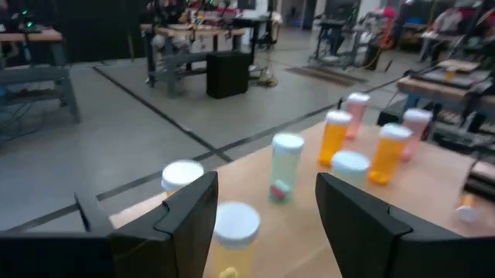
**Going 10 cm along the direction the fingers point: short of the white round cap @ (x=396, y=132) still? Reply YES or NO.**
YES

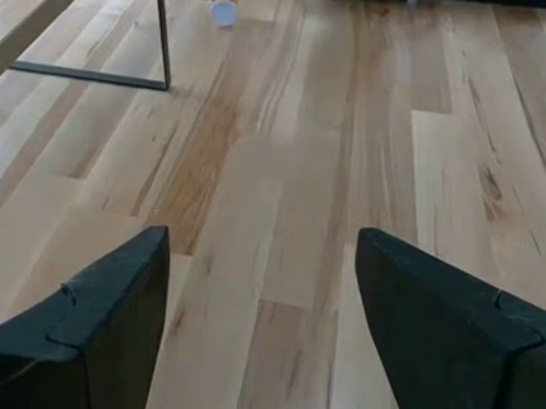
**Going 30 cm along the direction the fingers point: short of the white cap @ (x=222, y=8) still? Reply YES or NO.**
YES

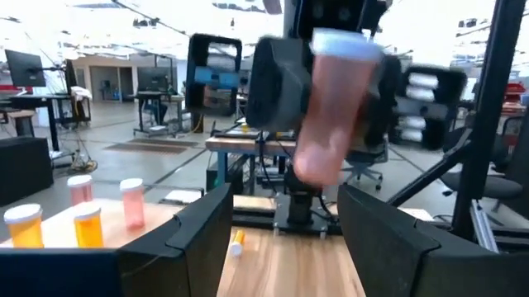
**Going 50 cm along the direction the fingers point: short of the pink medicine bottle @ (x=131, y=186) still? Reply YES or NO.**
NO

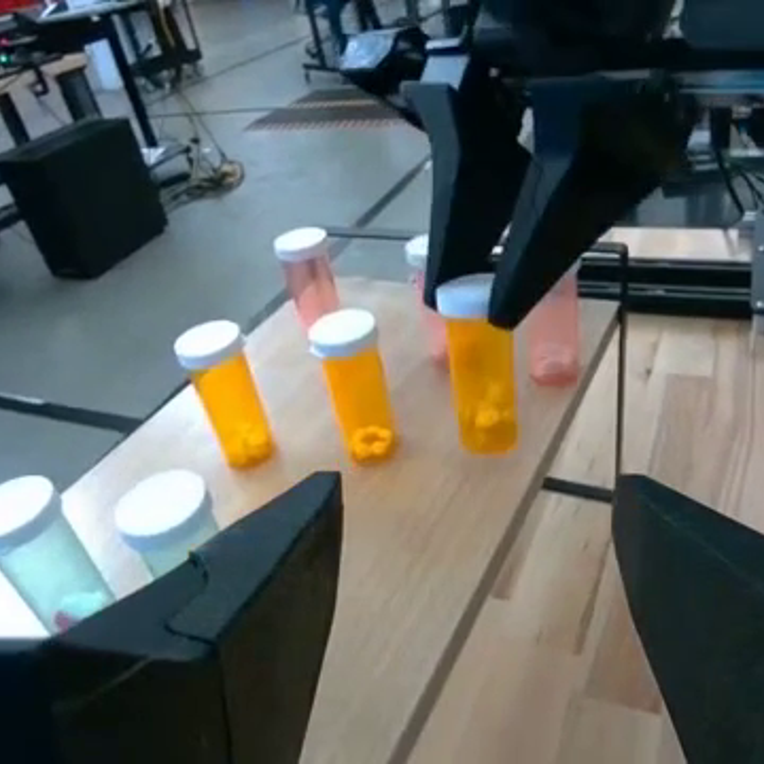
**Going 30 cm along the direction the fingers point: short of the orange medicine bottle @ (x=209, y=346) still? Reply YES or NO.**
NO

